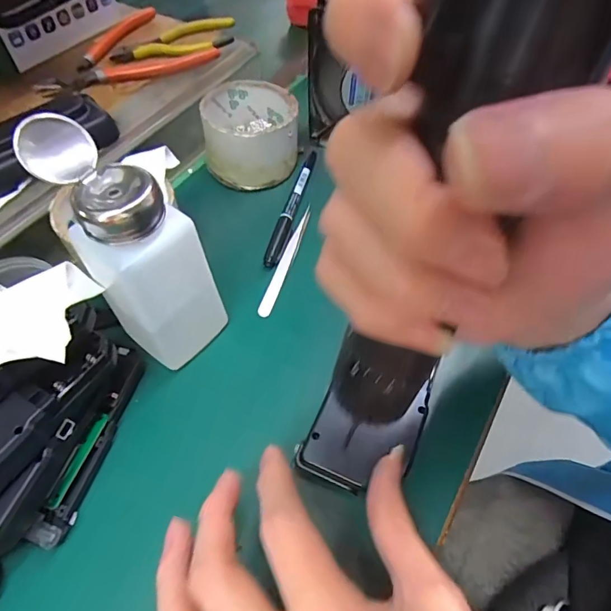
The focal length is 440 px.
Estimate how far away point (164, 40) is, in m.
0.397
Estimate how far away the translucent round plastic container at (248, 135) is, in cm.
38.8
